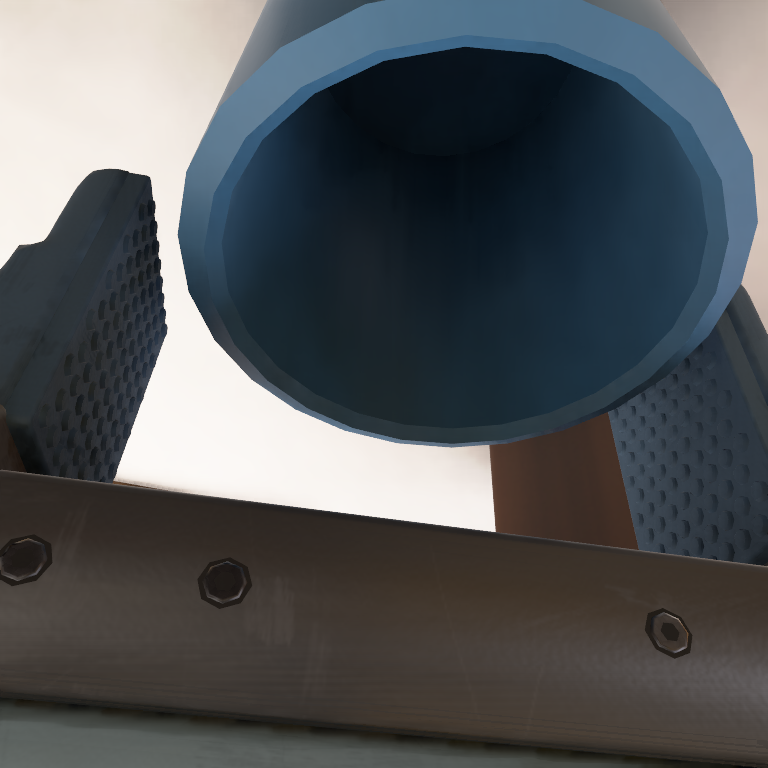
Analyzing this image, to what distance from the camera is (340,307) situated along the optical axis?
134mm

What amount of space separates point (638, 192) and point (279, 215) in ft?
0.21

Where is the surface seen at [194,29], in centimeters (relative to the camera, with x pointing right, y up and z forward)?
(-4.5, 8.4, 15.9)

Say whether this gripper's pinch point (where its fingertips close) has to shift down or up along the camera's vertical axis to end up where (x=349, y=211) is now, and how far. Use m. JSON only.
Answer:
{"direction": "up", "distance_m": 0.023}

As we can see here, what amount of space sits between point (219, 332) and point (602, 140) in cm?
8.8

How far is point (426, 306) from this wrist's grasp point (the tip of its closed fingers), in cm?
1.4

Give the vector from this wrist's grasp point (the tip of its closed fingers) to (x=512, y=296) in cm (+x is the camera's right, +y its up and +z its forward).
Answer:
(2.2, 0.2, 1.0)

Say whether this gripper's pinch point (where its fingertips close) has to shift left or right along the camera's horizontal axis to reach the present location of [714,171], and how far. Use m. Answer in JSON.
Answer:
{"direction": "right", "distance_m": 0.034}

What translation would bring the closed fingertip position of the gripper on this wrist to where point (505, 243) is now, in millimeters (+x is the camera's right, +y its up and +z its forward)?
(22, 16, 21)

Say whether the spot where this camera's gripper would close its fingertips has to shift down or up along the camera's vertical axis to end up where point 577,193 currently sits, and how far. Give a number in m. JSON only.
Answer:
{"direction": "up", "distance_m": 0.025}

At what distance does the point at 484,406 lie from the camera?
125 mm

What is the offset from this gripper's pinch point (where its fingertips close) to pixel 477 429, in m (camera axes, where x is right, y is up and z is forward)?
(0.012, -0.024, -0.007)

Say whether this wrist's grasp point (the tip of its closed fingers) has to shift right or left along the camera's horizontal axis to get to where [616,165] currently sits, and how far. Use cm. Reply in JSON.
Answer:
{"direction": "right", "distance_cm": 4.0}

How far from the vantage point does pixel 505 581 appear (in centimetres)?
6.7

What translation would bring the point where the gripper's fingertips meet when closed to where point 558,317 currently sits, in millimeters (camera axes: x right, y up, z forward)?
(28, -3, -1)

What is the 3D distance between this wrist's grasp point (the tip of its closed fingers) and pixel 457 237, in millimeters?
36

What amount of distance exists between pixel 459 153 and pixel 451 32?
11.4 cm

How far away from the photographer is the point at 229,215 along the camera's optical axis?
0.09 metres

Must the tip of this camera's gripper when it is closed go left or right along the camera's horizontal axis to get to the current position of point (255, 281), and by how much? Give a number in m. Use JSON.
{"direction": "left", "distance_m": 0.027}

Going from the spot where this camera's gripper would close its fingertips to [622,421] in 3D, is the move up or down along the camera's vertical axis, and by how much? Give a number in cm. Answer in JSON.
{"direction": "down", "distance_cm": 2.3}
